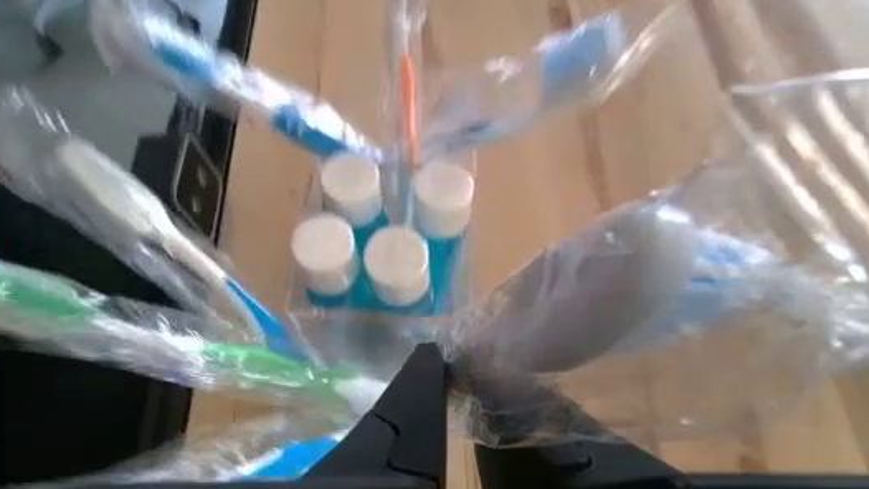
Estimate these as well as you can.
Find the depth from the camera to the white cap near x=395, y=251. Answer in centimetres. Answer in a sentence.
The white cap near x=395, y=251 sits 18.5cm from the camera.
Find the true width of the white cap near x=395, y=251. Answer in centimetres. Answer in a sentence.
The white cap near x=395, y=251 has a width of 2.1cm.
